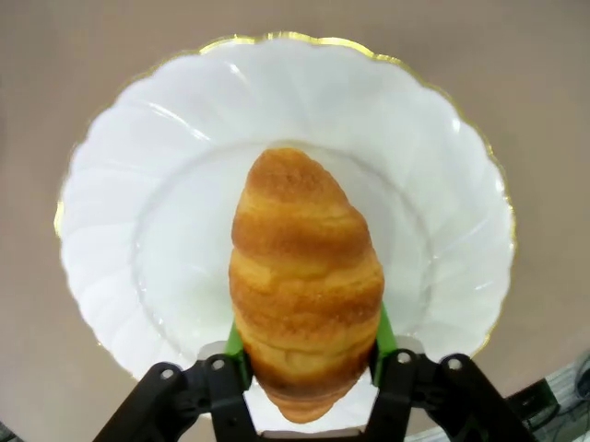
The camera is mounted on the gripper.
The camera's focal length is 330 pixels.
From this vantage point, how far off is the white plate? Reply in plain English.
0.128 m.
